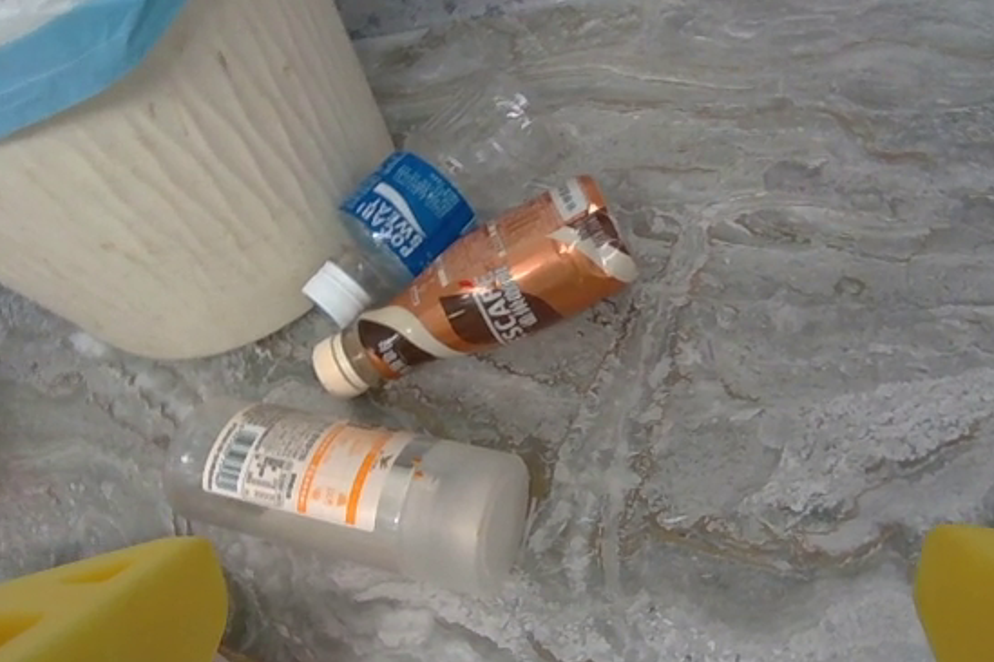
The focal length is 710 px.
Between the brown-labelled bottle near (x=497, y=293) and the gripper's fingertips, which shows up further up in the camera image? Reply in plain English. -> The brown-labelled bottle near (x=497, y=293) is further up in the camera image.
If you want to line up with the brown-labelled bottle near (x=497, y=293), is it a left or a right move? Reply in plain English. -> To line up with the brown-labelled bottle near (x=497, y=293), the gripper must shift left.
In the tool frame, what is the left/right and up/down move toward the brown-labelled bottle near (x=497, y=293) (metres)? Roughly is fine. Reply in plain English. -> The in-plane displacement from the gripper axis to the brown-labelled bottle near (x=497, y=293) amounts to 0.03 m to the left and 0.07 m down.
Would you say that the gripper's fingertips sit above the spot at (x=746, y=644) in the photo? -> Yes.
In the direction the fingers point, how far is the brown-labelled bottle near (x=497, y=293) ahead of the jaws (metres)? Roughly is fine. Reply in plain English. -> Measured along the approach axis, the fingertips are short of the brown-labelled bottle near (x=497, y=293) by 0.23 m.
